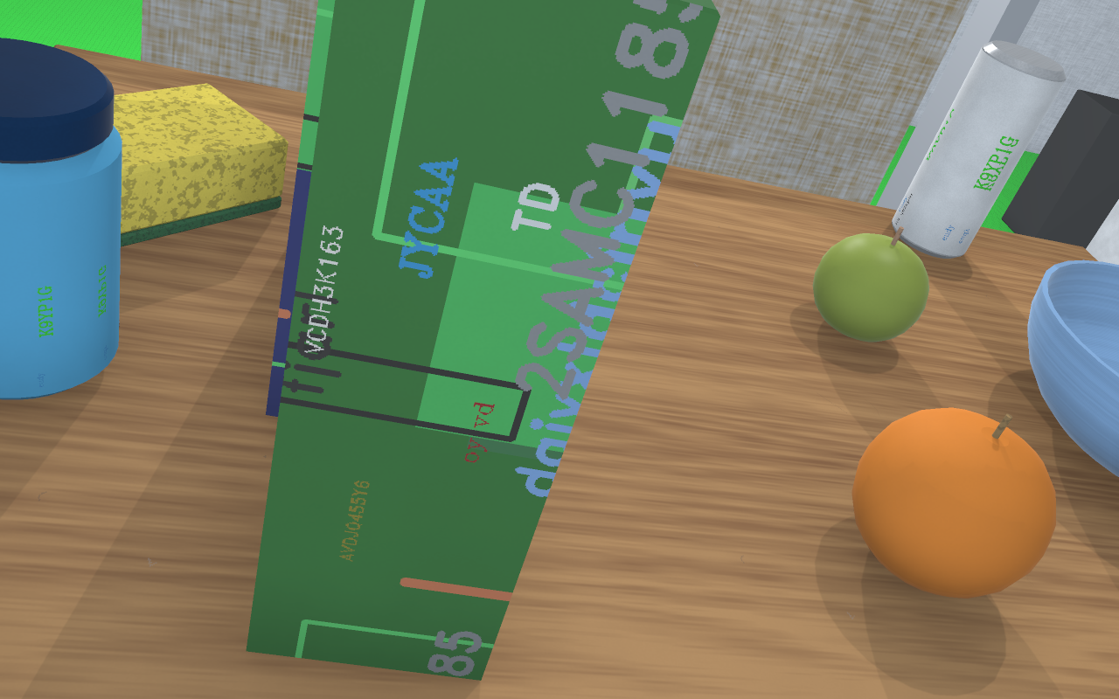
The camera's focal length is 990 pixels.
<question>Of the can at (977, 148) and pixel (477, 598), is the latter farther from the camera?
A) No B) Yes</question>
<answer>A</answer>
<question>Check whether the distance from the camera to pixel (596, 484) is below 900mm.
A) No B) Yes</question>
<answer>B</answer>
<question>depth from camera for pixel (445, 262)
A) 216mm B) 105mm</question>
<answer>A</answer>
<question>what depth is pixel (401, 38) at
A) 187mm B) 39mm C) 85mm D) 410mm</question>
<answer>A</answer>
<question>What's the as-the-crow-flies distance from pixel (482, 5) to the can at (977, 148)?
A) 1085mm B) 518mm</question>
<answer>B</answer>
<question>For this image, determine the depth of pixel (482, 5).
A) 1021mm B) 326mm C) 184mm D) 577mm</question>
<answer>C</answer>
